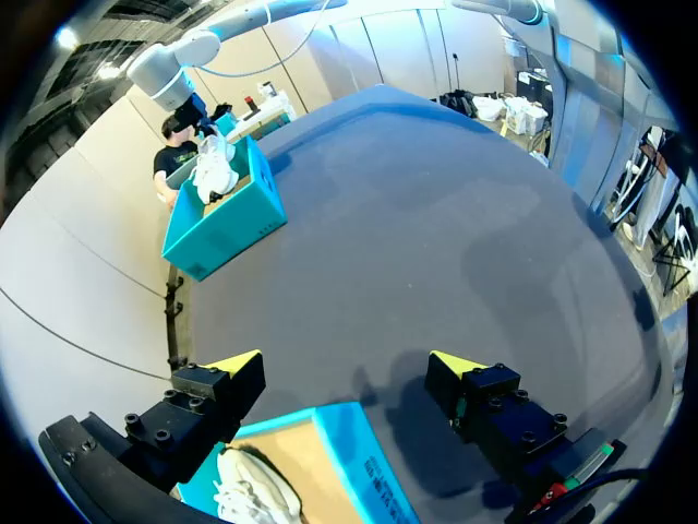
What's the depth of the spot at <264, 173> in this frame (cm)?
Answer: 54.8 centimeters
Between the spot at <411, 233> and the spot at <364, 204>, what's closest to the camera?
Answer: the spot at <411, 233>
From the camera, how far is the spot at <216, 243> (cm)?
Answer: 47.7 centimeters
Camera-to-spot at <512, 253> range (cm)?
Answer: 32.5 centimeters
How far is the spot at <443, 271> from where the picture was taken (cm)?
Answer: 35.4 centimeters
